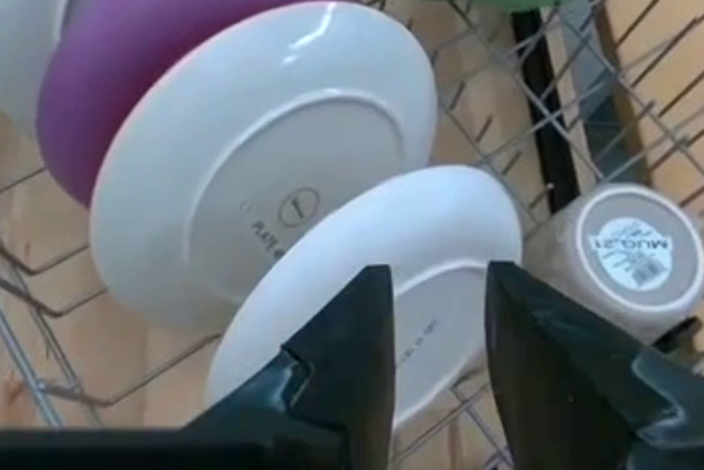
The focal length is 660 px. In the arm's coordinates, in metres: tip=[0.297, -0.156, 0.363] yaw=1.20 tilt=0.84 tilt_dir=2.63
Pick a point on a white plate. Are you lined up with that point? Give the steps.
White plate: at (285, 118)
Going straight down, the gripper lands at: (292, 465)
Gap right in the picture ≈ -0.022 m
Gap up in the picture ≈ 0.135 m
Picture right, in the arm's axes = (cos(yaw), sin(yaw)) = (cos(1.20), sin(1.20)) = (0.362, 0.932)
Picture up, in the arm's axes = (-sin(yaw), cos(yaw)) = (-0.932, 0.362)
Move = gap right * picture right + gap up * picture up = -0.022 * (0.362, 0.932) + 0.135 * (-0.932, 0.362) = (-0.134, 0.028) m
Target = tip + move = (0.297, -0.156) + (-0.134, 0.028) = (0.163, -0.128) m
Distance to move = sqrt((-0.134)^2 + 0.028^2) = 0.137 m
Lined up (within 0.02 m)? 0.137 >= 0.02, so no
